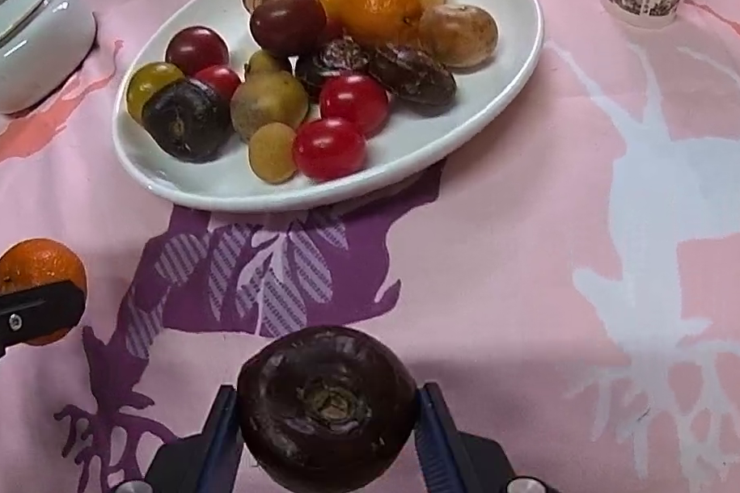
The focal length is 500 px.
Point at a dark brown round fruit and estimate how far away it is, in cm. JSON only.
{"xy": [327, 406], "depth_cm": 10.8}
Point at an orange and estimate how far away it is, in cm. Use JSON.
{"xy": [386, 16], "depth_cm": 23.7}
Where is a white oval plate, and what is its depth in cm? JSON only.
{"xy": [147, 162], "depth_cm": 25.3}
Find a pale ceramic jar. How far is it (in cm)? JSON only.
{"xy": [40, 34], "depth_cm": 34.3}
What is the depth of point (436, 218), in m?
0.211
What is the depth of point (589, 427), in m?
0.154
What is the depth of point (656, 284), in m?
0.168
